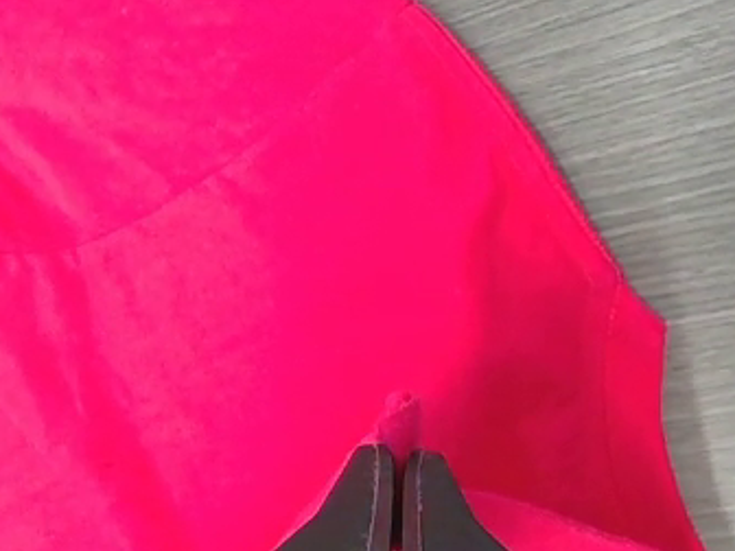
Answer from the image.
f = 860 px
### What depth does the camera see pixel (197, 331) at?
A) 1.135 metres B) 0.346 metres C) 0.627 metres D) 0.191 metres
B

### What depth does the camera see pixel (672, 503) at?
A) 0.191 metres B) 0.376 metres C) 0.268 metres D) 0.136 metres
C

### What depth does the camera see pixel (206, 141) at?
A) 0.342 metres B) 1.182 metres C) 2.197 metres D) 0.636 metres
A

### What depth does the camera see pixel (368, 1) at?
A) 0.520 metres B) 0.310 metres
B

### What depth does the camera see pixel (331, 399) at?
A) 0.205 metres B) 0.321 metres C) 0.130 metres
B

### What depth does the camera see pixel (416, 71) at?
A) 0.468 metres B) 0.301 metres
B

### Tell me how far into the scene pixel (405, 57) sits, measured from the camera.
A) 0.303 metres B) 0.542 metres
A

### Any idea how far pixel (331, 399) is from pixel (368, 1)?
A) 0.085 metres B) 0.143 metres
B

